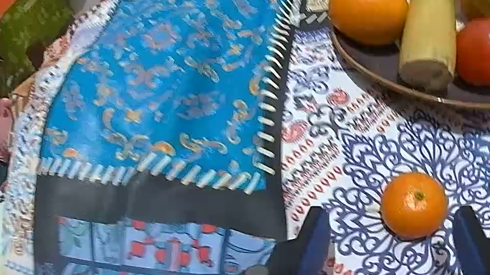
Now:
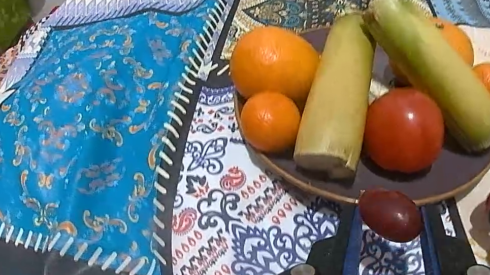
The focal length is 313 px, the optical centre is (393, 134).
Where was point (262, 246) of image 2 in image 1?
[369, 151]
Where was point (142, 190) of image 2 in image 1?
[244, 114]
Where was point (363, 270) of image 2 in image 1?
[459, 171]
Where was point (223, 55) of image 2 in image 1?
[308, 8]
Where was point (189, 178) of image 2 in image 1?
[296, 97]
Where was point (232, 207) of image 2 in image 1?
[340, 119]
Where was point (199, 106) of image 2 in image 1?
[296, 44]
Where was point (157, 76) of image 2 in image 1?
[246, 25]
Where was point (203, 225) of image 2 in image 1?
[314, 134]
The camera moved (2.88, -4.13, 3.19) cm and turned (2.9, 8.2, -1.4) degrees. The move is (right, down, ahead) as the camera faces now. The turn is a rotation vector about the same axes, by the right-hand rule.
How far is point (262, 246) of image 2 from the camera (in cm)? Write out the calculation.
In image 1: (369, 151)
Lens distortion: too large to triangulate
Estimated depth: about 14.9 cm
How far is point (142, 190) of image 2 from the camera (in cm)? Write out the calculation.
In image 1: (244, 114)
Lens distortion: too large to triangulate
Estimated depth: about 14.3 cm
